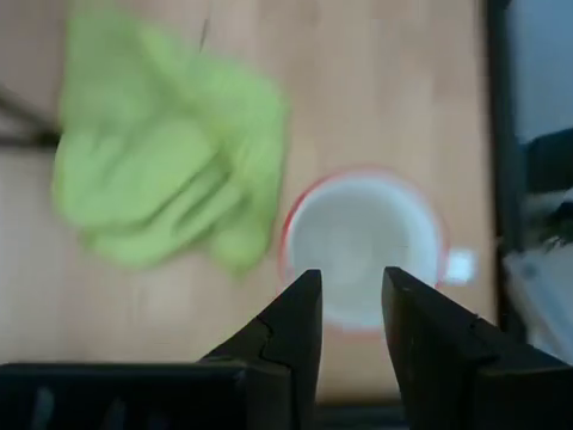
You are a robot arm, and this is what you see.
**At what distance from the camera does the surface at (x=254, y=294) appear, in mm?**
291 mm

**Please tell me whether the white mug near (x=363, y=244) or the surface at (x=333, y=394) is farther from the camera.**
the surface at (x=333, y=394)

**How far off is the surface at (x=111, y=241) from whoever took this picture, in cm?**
27.7 cm

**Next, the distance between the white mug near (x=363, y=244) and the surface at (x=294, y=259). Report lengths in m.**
0.041 m

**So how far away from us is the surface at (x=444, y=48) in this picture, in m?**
0.318 m

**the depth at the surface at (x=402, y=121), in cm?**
31.0 cm

